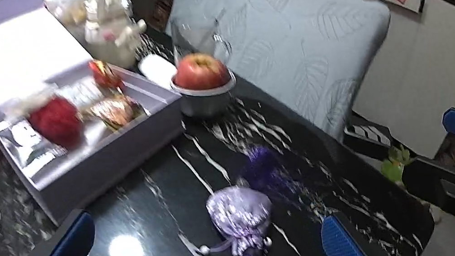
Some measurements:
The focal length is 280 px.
Prompt: Which direction on screen, down or up, brings the bowl at x=197, y=104 to the lilac satin drawstring pouch?
Response: Down

Prompt: Could you work out how the lilac satin drawstring pouch at x=238, y=210 must move to reach the apple at x=197, y=71, in terms of the camera's left/right, up/down and forward/back?
Response: 41 millimeters left; 157 millimeters up; 122 millimeters forward

Prompt: Assess: is the apple narrow enough for a finger spread of 31 millimeters? Return a boolean.
Response: False

Prompt: The lilac satin drawstring pouch is fixed. To meet it, should the bowl at x=197, y=104 go farther from the camera or closer to the camera? Reply with one of those two words.
Response: Closer

